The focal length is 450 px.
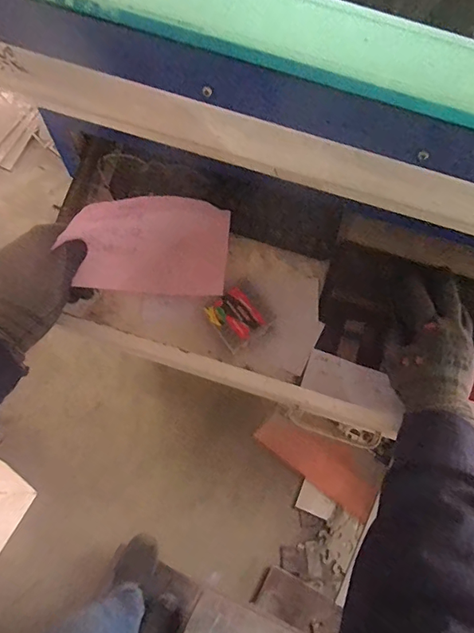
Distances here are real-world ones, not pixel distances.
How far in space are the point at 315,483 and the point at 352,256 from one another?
1092 mm

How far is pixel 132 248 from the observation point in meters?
0.503

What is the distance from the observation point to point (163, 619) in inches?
47.66

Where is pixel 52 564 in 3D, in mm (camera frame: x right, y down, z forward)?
(-561, 755, 1344)

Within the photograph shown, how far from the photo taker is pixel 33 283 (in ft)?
1.376

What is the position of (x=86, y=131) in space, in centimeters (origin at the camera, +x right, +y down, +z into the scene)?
(-17.6, -21.6, 53.1)

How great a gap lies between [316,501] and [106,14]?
1404mm

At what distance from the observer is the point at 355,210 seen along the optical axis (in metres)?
0.557

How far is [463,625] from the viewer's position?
298 mm

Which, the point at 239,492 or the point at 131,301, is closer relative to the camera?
the point at 131,301

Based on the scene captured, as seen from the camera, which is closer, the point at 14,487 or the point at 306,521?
the point at 14,487

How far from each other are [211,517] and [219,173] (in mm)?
1206

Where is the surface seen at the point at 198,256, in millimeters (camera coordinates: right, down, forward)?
(-47, -72, 539)

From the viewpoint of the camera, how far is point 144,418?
147.2 cm

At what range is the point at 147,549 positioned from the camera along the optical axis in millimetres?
1267

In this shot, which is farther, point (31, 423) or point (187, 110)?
point (31, 423)

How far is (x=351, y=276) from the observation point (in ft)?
1.801

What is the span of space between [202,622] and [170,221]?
3.697ft

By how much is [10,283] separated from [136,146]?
0.224 m

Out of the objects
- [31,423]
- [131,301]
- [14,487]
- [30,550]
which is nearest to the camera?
[131,301]

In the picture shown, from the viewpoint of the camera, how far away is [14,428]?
151.5 centimetres

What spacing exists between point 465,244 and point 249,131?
1.086 feet

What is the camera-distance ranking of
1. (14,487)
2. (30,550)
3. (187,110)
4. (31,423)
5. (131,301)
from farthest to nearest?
(31,423), (30,550), (14,487), (131,301), (187,110)
